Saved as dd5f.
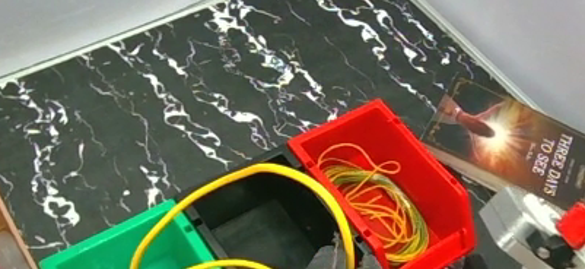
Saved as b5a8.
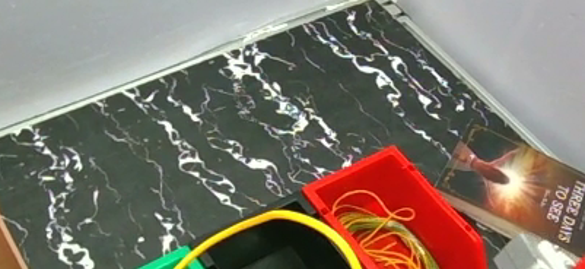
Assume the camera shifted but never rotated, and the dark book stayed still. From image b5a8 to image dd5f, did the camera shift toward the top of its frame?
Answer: no
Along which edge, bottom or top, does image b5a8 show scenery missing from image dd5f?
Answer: top
